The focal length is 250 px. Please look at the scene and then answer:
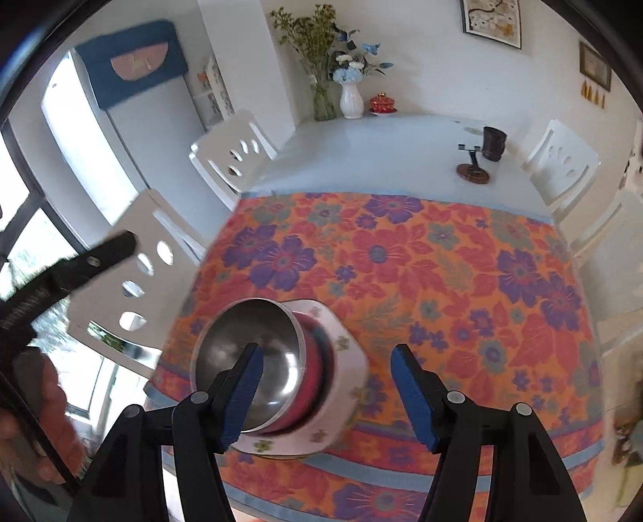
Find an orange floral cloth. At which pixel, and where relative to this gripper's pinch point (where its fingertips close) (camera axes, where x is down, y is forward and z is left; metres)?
(422, 273), offset (-0.054, 0.225, -0.148)

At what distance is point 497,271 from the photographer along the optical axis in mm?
330

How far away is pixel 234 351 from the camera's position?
21.8 cm

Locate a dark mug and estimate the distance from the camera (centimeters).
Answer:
(494, 149), 50.6 centimeters

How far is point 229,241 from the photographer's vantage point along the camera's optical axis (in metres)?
0.47

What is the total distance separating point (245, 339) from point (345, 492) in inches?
8.22

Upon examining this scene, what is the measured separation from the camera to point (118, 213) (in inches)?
34.34

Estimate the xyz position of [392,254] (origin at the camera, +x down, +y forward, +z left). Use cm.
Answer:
(-4.8, 38.4, -11.0)

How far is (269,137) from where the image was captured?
872 mm

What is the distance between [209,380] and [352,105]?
98.5 cm

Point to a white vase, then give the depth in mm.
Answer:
(350, 99), 749 mm

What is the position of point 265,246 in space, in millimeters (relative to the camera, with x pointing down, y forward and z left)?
(-70, 442, 107)

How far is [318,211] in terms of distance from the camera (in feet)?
1.55

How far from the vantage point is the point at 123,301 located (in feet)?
1.21

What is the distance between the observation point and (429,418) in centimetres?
6.9

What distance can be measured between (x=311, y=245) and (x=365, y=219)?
113 millimetres

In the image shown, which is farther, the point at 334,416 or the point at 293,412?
the point at 334,416

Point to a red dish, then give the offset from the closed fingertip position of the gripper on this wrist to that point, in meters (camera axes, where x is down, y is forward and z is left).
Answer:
(382, 104), offset (-0.734, 0.621, -0.228)

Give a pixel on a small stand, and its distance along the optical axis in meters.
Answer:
[473,168], 0.487 meters

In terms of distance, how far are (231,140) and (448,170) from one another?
2.057ft

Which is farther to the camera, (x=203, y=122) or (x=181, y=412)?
(x=203, y=122)

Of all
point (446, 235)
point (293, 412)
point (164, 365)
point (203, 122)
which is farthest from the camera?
point (203, 122)
